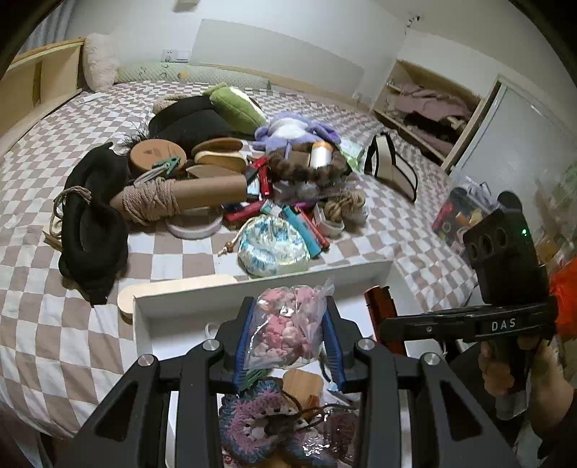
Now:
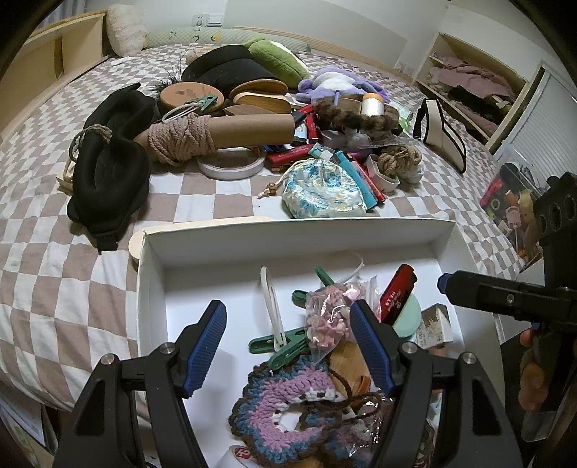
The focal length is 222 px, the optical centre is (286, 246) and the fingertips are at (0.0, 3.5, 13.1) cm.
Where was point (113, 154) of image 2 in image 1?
[94, 217]
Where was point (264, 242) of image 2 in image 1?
[224, 298]
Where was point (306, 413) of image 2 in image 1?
[268, 425]
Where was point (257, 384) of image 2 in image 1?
[228, 405]
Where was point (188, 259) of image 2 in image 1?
[167, 313]
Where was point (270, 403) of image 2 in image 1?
[240, 419]
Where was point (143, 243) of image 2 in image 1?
[134, 305]
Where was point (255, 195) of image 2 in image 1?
[216, 253]
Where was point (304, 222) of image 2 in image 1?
[255, 282]
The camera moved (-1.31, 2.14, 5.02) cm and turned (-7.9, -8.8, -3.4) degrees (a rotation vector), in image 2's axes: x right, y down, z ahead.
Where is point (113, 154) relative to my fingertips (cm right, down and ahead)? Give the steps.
Match in image 1: (94, 217)
Lens distortion: too large to triangulate
Depth: about 16.6 cm
Right of the camera: about -18.4 cm
Down from the camera: about -9.8 cm
From the fingertips = (right, down, depth) - fingertips = (-18.4, -9.8, 16.6) - (0.0, 3.5, 13.1) = (-18.4, -13.3, 3.5) cm
If I closed now, would that point be between the fingertips? no
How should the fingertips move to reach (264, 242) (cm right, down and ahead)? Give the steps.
Match in image 1: (224, 298)
Lens distortion: too large to triangulate
Depth: about 16.1 cm
Right of the camera = (x - centre x) * depth / focal length = (264 - 286) * 16.1 / 222 = -1.6 cm
Down from the camera = (y - centre y) * depth / focal length = (242 - 246) * 16.1 / 222 = -0.3 cm
From the fingertips = (right, down, depth) - fingertips = (-1.6, -0.3, 16.1) - (0.0, 3.5, 13.1) = (-1.6, -3.8, 3.0) cm
If I closed now, would that point be between the fingertips? no
